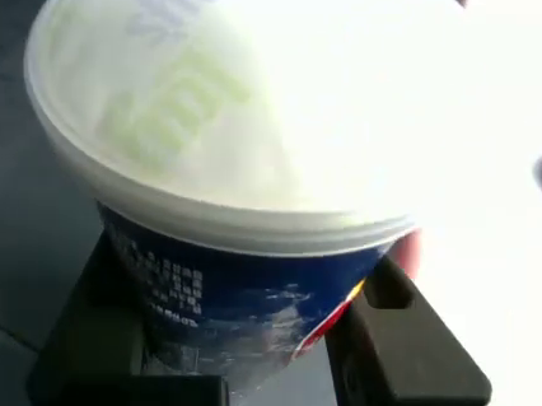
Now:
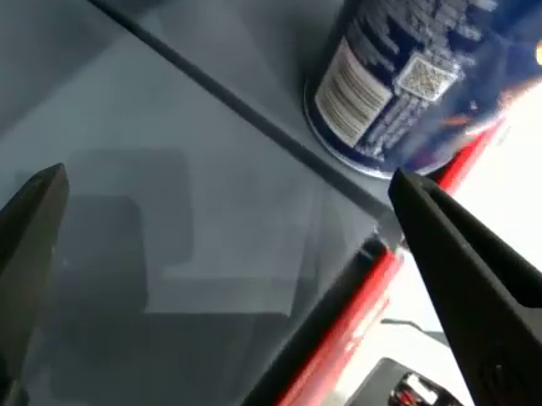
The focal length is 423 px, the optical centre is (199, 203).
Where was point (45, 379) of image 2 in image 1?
out of view
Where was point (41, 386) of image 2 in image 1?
out of view
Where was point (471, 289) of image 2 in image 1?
on the gripper
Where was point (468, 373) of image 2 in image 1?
on the gripper
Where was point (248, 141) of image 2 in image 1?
out of view
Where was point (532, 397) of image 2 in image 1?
on the gripper
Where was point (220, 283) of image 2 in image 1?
out of view
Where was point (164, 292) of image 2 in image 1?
out of view
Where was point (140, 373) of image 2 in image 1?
out of view
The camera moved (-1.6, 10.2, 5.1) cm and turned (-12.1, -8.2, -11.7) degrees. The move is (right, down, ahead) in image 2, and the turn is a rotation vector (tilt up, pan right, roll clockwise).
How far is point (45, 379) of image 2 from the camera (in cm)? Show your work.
Same point in image 1: out of view, so can't triangulate
Depth by eye ≈ 13.9 cm
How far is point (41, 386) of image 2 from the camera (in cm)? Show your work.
Same point in image 1: out of view, so can't triangulate
Depth by eye ≈ 13.9 cm
